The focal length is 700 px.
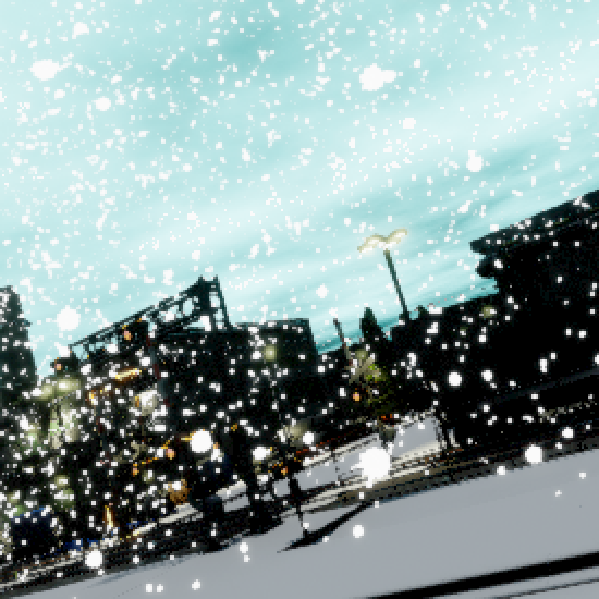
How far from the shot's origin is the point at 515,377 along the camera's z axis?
2535 cm

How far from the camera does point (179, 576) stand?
21064mm

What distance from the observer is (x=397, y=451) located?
139ft

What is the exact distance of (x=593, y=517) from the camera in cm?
1147

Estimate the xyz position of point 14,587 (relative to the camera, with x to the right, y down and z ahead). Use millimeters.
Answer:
(-12732, 13029, 35389)

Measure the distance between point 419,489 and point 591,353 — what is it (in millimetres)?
7740

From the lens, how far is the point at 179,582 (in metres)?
19.9

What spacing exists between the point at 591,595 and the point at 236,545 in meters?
16.0

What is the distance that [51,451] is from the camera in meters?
68.1

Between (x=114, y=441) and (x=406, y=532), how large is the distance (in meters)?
52.6

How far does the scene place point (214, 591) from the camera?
16.8 metres

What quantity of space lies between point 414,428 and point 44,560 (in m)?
31.1

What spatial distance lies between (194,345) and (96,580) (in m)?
40.7

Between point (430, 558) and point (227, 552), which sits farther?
point (227, 552)

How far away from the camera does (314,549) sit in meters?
17.6

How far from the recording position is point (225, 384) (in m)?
25.5

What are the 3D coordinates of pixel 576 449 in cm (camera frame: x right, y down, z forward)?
(775, 412, 1888)

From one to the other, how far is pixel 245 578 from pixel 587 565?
9.39 m

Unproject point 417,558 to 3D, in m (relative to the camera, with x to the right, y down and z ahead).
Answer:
(2.25, 4.68, 13.02)
